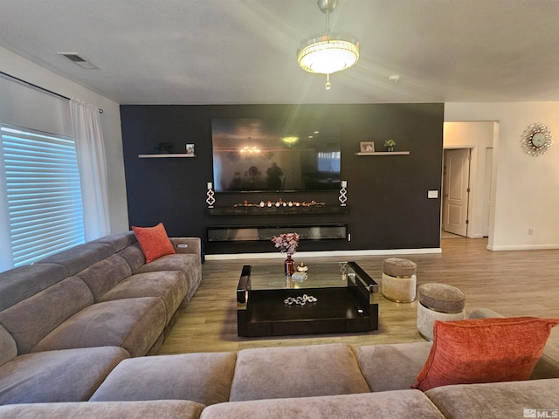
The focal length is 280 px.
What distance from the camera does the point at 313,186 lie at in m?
4.98

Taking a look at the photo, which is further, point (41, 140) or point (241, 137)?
point (241, 137)

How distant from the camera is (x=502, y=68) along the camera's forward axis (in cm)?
337

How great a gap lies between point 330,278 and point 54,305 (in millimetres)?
2420

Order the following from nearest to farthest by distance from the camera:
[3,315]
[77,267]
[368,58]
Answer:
[3,315] → [77,267] → [368,58]

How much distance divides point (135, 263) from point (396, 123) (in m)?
4.67

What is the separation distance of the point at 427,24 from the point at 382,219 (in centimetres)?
338

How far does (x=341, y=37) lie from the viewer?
6.32ft

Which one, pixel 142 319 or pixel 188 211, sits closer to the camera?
pixel 142 319

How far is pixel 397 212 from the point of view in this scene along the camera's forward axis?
17.0ft

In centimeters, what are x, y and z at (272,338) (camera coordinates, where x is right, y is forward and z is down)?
(-6, 252, 115)

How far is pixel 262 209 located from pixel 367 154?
6.88ft

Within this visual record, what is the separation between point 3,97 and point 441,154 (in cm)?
609

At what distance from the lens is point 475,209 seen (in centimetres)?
653

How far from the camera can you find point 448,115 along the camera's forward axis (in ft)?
16.5

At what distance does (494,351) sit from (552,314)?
2.77 meters

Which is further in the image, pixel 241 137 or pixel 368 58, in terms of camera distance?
pixel 241 137

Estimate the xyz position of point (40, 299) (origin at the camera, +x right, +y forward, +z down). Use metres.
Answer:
(-1.64, 1.94, 0.62)

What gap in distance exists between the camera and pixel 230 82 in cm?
376

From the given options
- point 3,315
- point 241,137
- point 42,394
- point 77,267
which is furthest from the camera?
point 241,137

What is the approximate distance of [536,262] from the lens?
4562 mm

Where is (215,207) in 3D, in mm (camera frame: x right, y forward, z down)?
(-1139, 5000, -39)

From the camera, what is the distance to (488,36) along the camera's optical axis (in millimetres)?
2564
